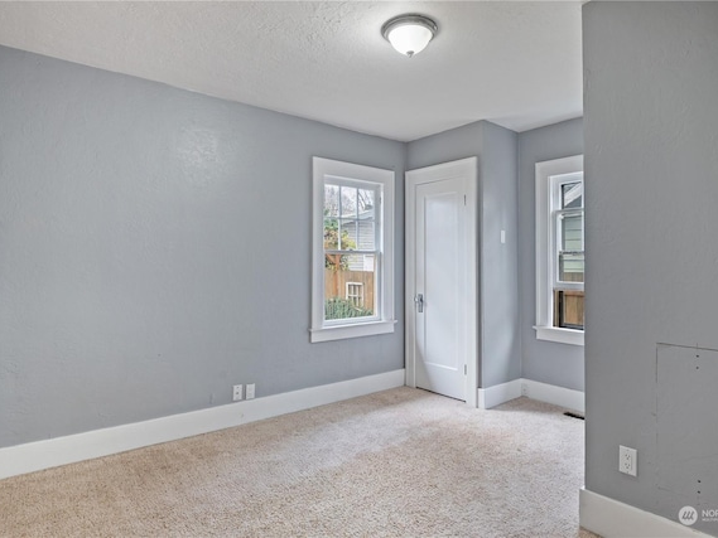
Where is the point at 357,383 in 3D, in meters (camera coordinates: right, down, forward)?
(-0.01, 1.09, 4.29)

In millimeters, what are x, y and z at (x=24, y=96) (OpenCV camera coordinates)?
(-1996, -1033, 2743)

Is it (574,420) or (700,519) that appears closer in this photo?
(700,519)

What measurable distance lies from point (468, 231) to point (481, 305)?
26.9 inches

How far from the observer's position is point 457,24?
7.80ft

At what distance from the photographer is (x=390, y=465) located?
9.31ft

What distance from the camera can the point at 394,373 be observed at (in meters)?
4.61

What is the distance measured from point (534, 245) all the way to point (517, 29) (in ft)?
7.38

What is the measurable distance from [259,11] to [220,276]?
191cm

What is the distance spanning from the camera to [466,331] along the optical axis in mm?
4124

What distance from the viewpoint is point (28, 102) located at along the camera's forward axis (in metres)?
2.75

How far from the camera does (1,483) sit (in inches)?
103

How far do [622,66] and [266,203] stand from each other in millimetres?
2637

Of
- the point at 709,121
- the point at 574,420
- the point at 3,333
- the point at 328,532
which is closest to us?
the point at 709,121

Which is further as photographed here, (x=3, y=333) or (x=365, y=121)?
(x=365, y=121)

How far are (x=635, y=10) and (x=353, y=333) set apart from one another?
10.3 feet

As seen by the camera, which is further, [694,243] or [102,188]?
[102,188]

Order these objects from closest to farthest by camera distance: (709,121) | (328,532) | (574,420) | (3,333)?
(709,121) → (328,532) → (3,333) → (574,420)

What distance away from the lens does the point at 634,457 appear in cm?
200

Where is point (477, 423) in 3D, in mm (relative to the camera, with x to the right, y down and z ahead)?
(949, 1239, 3588)

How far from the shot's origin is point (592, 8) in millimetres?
2146

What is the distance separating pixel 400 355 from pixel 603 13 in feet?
11.2

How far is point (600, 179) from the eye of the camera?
6.99 feet
